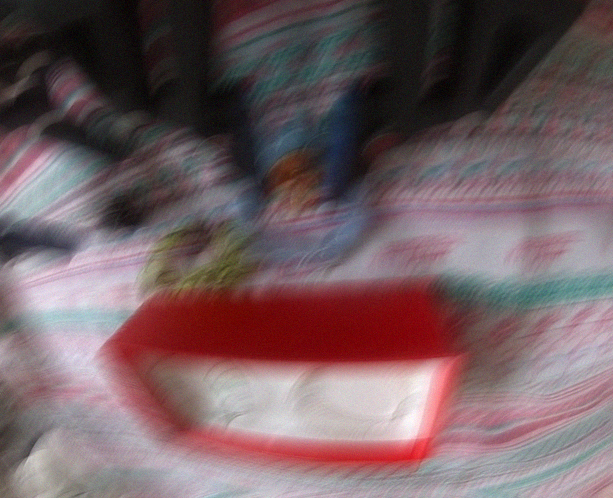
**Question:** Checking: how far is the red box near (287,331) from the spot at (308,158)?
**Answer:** 77 mm

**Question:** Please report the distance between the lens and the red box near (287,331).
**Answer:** 122 mm

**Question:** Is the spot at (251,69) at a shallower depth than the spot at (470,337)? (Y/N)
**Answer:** Y

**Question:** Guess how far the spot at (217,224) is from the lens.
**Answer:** 151 mm

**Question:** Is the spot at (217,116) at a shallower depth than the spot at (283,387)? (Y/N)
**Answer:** Y

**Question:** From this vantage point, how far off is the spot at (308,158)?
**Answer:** 122 mm

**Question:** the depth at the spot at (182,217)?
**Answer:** 152 mm

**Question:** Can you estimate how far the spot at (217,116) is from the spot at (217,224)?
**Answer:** 86 mm

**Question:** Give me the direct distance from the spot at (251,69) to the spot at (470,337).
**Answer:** 181 mm

